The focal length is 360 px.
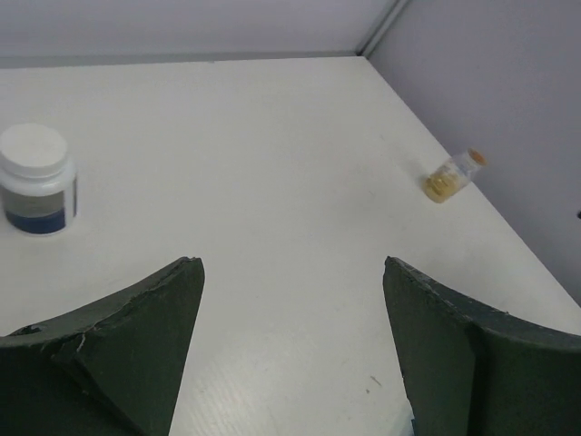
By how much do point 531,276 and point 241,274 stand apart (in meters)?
0.544

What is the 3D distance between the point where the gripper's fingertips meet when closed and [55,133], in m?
0.209

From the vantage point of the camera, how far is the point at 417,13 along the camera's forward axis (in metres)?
0.713

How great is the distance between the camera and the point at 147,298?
97 mm

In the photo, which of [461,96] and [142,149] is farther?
[461,96]

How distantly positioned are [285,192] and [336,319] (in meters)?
0.165

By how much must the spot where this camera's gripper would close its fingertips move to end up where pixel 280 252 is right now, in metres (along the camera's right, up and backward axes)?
(-0.011, -0.017, -0.247)

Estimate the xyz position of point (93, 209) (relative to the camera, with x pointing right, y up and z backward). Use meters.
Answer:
(-0.181, 0.011, -0.323)

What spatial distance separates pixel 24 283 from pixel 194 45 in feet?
1.286

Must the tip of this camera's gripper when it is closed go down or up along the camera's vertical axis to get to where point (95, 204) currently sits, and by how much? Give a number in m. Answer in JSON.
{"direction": "up", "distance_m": 0.034}

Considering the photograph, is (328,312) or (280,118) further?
(280,118)

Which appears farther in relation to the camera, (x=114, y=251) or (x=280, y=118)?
(x=280, y=118)

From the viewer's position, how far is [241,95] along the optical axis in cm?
50.7

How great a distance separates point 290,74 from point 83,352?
1.957ft

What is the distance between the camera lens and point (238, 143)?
453mm

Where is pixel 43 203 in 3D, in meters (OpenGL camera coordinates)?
(-0.180, 0.013, -0.256)

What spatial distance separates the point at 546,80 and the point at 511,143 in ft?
0.387

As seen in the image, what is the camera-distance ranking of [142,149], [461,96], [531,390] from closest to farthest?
1. [531,390]
2. [142,149]
3. [461,96]

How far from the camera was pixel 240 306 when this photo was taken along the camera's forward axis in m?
0.341

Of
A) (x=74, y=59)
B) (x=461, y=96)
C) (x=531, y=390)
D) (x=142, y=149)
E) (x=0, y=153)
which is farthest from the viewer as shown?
(x=461, y=96)

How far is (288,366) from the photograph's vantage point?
33.2 cm

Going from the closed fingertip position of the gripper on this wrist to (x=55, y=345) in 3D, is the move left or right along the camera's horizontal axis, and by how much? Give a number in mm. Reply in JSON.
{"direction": "left", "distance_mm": 40}

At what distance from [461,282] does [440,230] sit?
8.9cm

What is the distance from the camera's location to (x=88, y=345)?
0.070 m

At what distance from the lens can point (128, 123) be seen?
1.282 feet

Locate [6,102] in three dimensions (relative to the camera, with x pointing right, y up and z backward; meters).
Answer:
(-0.273, 0.115, -0.338)

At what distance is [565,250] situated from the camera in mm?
672
